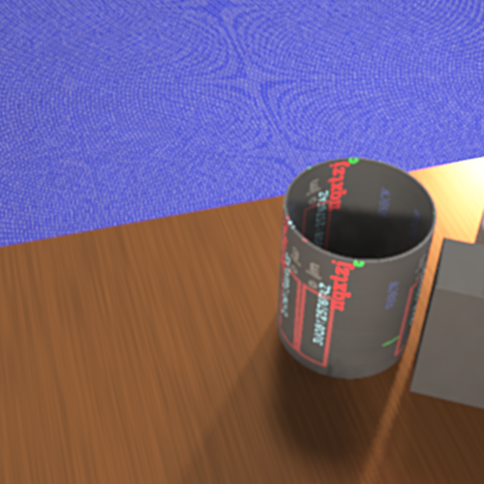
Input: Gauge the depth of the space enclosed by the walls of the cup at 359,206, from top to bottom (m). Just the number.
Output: 0.081
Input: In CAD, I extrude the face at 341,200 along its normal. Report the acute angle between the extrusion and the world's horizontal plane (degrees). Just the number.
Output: 0
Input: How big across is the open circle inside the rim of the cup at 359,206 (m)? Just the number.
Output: 0.071
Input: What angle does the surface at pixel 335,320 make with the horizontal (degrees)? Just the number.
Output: 89
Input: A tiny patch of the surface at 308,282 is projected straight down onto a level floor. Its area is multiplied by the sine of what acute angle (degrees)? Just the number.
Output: 0
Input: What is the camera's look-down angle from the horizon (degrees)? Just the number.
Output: 46
